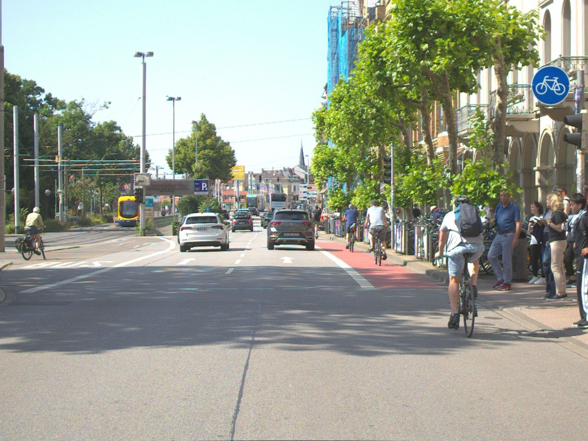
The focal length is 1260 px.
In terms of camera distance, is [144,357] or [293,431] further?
[144,357]

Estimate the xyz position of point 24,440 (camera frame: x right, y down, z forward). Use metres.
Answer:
(-1.75, 1.42, 8.19)

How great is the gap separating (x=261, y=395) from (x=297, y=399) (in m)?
0.39

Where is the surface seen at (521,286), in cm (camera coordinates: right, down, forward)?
(419, 120, 2327)

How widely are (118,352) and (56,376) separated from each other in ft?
5.85

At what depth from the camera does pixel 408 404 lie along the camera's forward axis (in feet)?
33.1

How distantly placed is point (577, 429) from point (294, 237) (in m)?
37.6

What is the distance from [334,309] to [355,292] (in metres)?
3.53

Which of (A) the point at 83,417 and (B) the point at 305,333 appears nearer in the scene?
(A) the point at 83,417

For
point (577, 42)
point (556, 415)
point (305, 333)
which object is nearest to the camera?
point (556, 415)

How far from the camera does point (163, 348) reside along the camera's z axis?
13387 mm

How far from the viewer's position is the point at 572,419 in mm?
9507

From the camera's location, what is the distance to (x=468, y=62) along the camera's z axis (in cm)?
3382

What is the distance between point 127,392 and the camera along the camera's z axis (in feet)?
33.3

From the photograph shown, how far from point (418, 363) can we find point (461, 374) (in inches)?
25.1

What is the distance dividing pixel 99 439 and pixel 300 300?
1191 centimetres

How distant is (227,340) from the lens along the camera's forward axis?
14.2m

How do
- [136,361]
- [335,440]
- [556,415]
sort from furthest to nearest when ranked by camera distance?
[136,361], [556,415], [335,440]

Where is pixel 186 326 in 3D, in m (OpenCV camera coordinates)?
(-1.35, 1.32, 15.76)

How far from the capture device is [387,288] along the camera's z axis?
23.7 meters

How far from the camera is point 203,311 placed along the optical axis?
59.5ft

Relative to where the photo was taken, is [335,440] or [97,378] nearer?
[335,440]

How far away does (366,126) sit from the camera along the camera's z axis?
50316mm
